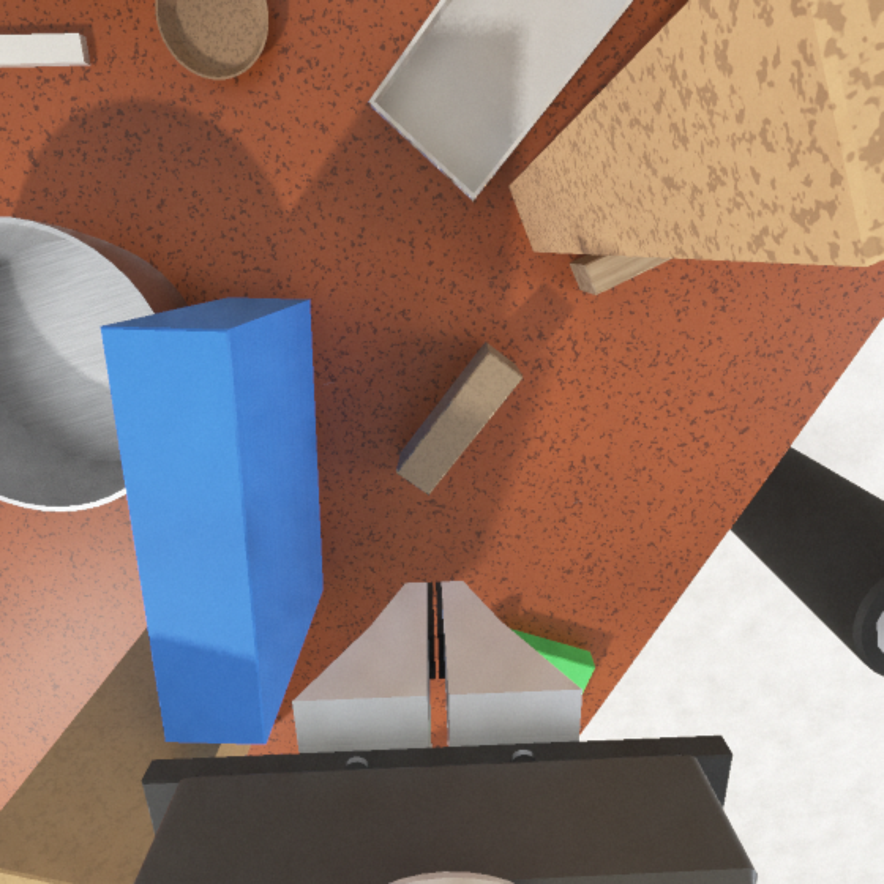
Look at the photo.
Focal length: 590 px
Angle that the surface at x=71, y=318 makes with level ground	0 deg
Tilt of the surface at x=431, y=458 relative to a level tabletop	0 deg
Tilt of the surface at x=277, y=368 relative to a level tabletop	90 deg
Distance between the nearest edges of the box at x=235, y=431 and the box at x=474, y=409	4.8cm
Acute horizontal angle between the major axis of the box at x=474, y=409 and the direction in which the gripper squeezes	52 deg
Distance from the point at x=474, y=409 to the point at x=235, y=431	12.5cm
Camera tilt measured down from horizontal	72 deg
